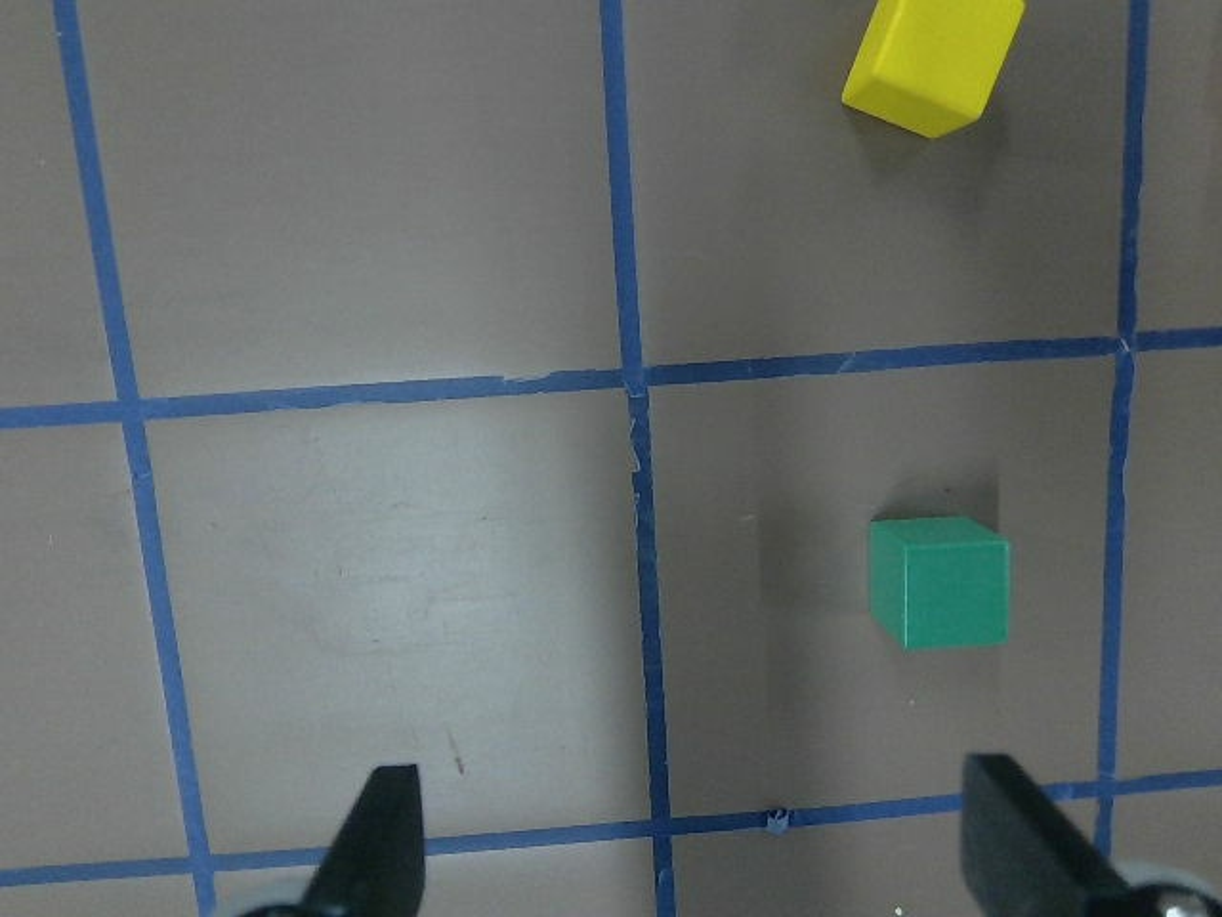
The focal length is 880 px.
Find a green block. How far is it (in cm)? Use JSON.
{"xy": [940, 572], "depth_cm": 40.0}
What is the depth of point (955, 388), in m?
0.433
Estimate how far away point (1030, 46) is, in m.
0.406
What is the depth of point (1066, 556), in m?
0.451
